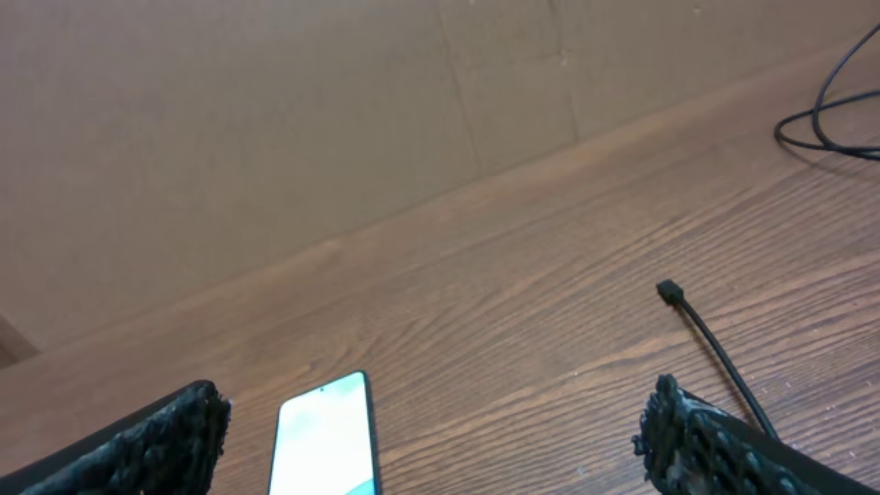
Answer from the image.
Q1. After going 280 mm forward, am I still short of the phone near [325, 458]? Yes or no?
A1. no

Q2. My hand camera: how far up or down to the phone near [325, 458] from my aim? Answer in mm.
A2. 186 down

Q3. Camera view: the phone near [325, 458] left or right of the gripper?
A3. left

